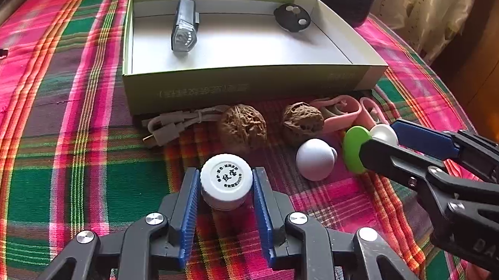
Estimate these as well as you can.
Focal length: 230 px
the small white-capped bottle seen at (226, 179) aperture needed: 2.6 cm.
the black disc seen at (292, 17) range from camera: 24.8 cm.
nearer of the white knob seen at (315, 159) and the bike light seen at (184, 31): The white knob.
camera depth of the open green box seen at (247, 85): 15.7 cm.
